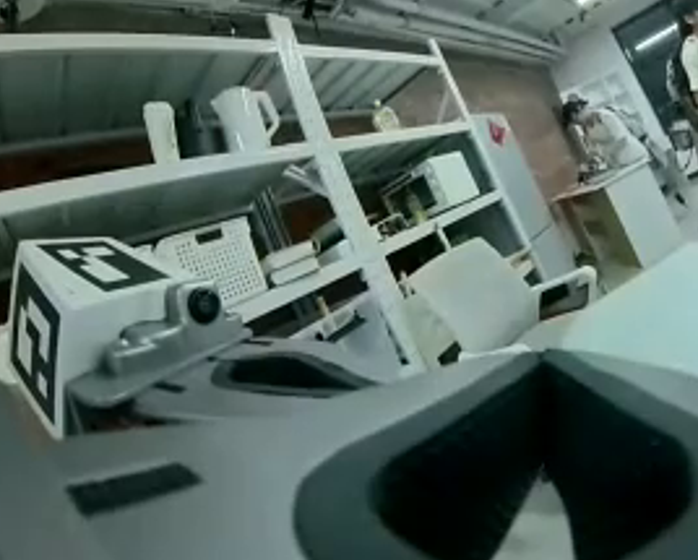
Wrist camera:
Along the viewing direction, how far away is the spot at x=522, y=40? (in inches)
136.1 in

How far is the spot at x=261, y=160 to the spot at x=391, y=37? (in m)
2.242 m

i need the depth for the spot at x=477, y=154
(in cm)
203.8 cm

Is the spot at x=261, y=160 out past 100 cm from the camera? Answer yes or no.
yes

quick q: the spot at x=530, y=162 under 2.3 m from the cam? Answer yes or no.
no

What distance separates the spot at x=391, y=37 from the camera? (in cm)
286.1 cm

